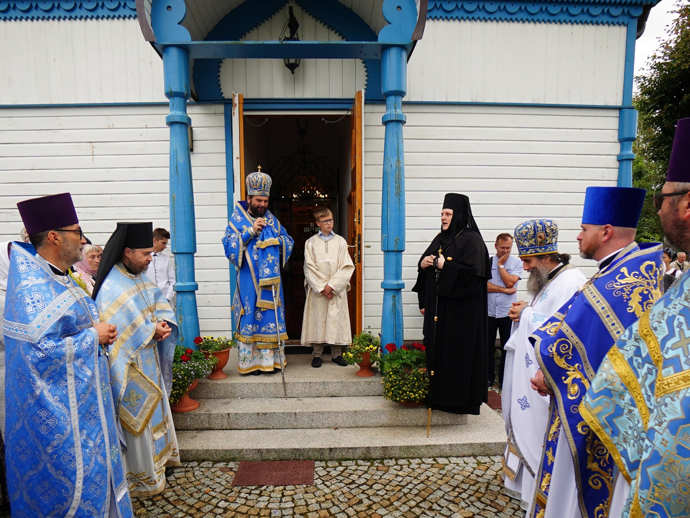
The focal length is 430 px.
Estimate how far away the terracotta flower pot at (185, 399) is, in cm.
463.3
